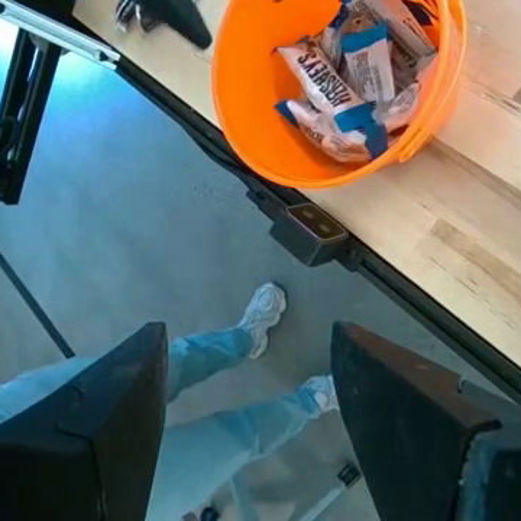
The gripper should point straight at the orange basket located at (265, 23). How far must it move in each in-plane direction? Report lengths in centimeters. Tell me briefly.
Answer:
You'd go 2.6cm right and 9.5cm up.
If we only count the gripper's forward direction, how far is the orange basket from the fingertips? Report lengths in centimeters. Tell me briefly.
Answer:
Close to 26.2cm.
